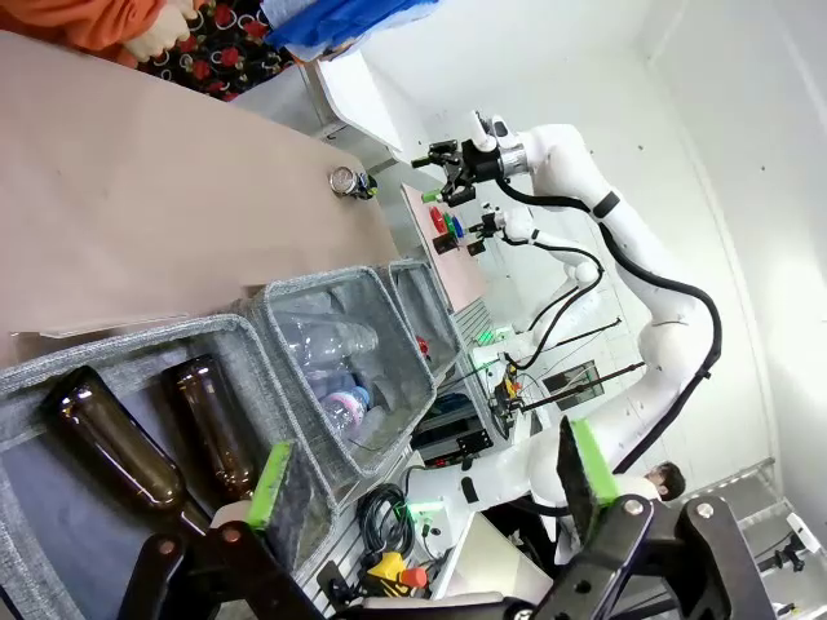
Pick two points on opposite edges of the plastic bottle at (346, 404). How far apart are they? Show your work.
True size ~ 4.6 cm
Edges: (340, 391), (357, 425)
Apparent size = sqrt((357 - 340)**2 + (425 - 391)**2) = 38 px
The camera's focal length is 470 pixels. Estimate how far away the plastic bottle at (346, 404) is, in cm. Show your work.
Distance from the camera = focal length * true size / apparent size = 470 * 4.6 / 38 = 56.9 cm
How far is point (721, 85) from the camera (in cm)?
215.8
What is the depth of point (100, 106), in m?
0.386
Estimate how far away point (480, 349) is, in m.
2.365
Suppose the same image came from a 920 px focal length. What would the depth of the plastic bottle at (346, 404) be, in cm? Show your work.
Distance from the camera = focal length * true size / apparent size = 920 * 4.6 / 38 = 111.4 cm
